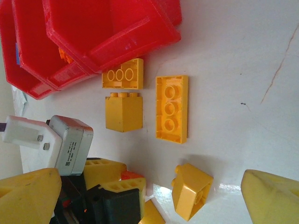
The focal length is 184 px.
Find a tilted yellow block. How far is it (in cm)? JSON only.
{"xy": [191, 196], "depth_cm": 14.6}
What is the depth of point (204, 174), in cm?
16.7
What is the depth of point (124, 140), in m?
0.25
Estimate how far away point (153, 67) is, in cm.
20.0
